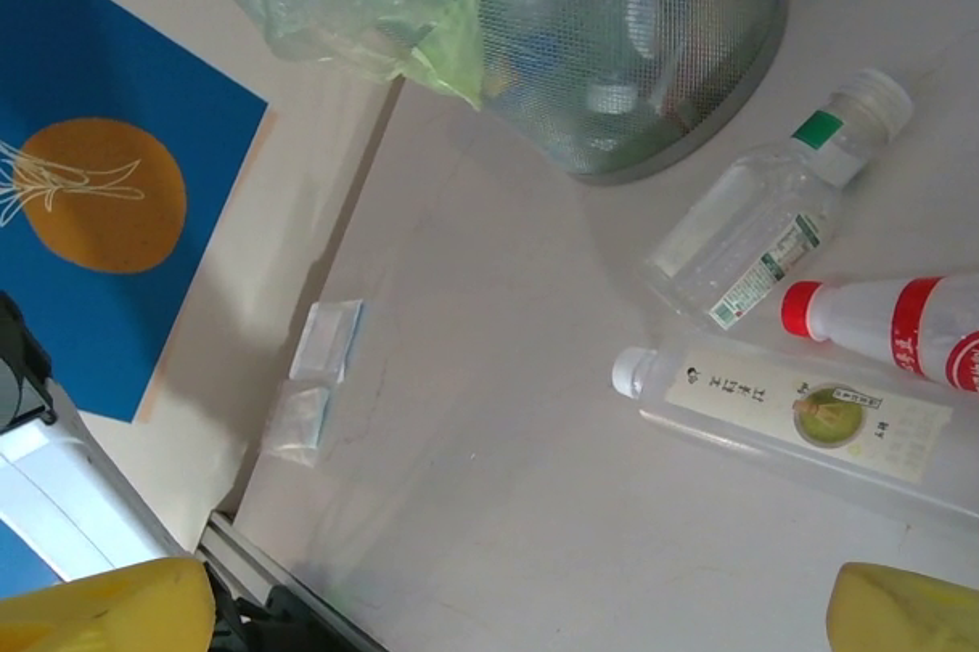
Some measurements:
If y grows downward from the top of the photo, does the green-tagged bottle located at (770, 222) have a bigger y than the red-capped bottle located at (925, 326)? Answer: no
When the wrist drifts left in the image from above the red-capped bottle located at (925, 326), is it going toward or away from the green-tagged bottle located at (770, 222)? Answer: toward
If the image is rotated 180 degrees, which side of the green-tagged bottle located at (770, 222) does the red-capped bottle located at (925, 326) end up on: right or left? Answer: left
If the picture were flipped upside down, would the cream-labelled bottle located at (806, 421) be below the green-tagged bottle located at (770, 222)? Answer: no
Which side edge of the image, left or right, would the cream-labelled bottle located at (806, 421) reach if pushed sideways along the longest route out? Answer: left
Would telling the robot to swing its gripper leftward in the camera frame send it away from it or toward it, with respect to the cream-labelled bottle located at (806, 421)? Answer: away from it
